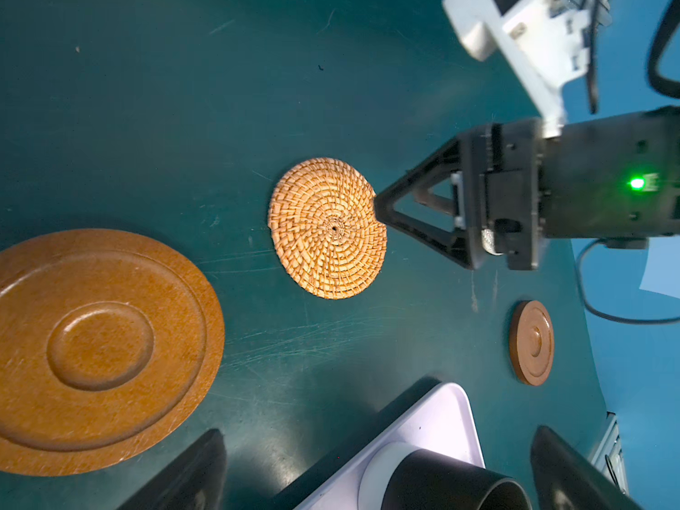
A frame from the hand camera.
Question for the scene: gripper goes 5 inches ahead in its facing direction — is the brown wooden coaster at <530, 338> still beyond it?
yes
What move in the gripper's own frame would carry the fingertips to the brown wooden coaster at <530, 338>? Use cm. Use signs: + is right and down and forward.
[21.5, 18.5, 27.0]
